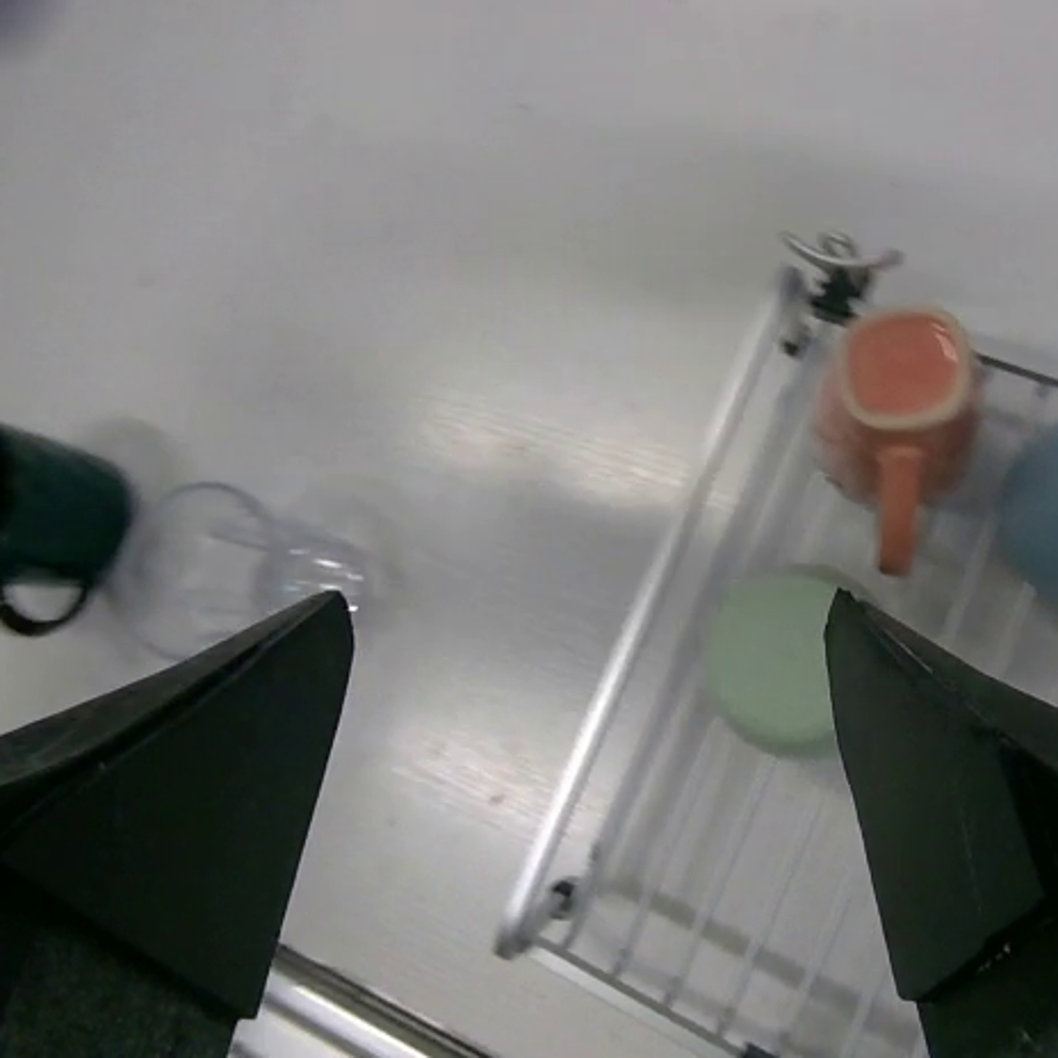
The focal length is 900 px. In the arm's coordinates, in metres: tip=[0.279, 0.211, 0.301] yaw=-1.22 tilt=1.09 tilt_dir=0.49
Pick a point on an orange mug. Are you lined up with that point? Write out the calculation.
Orange mug: at (899, 407)
Spot straight below the gripper: (715, 649)
Error right in the picture: about 0.060 m
Error up in the picture: about 0.080 m
Picture right, in the arm's axes = (cos(yaw), sin(yaw)) = (cos(-1.22), sin(-1.22)) = (0.344, -0.939)
Picture up, in the arm's axes = (-sin(yaw), cos(yaw)) = (0.939, 0.344)
Move = error right * picture right + error up * picture up = 0.060 * (0.344, -0.939) + 0.080 * (0.939, 0.344) = (0.096, -0.029) m
Goal = tip + move = (0.279, 0.211) + (0.096, -0.029) = (0.375, 0.182) m
Distance to move = sqrt(0.096^2 + (-0.029)^2) = 0.100 m
Lined up (within 0.02 m)? 0.100 >= 0.02, so no
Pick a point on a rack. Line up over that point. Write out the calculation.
Rack: at (696, 885)
Spot straight below the gripper: (715, 649)
Error right in the picture: about -0.035 m
Error up in the picture: about -0.103 m
Picture right, in the arm's axes = (cos(yaw), sin(yaw)) = (cos(-1.22), sin(-1.22)) = (0.344, -0.939)
Picture up, in the arm's axes = (-sin(yaw), cos(yaw)) = (0.939, 0.344)
Move = error right * picture right + error up * picture up = -0.035 * (0.344, -0.939) + (-0.103) * (0.939, 0.344) = (-0.109, -0.003) m
Goal = tip + move = (0.279, 0.211) + (-0.109, -0.003) = (0.170, 0.208) m
Distance to move = sqrt((-0.109)^2 + (-0.003)^2) = 0.109 m
Lined up already (within 0.02 m)? 0.109 >= 0.02, so no
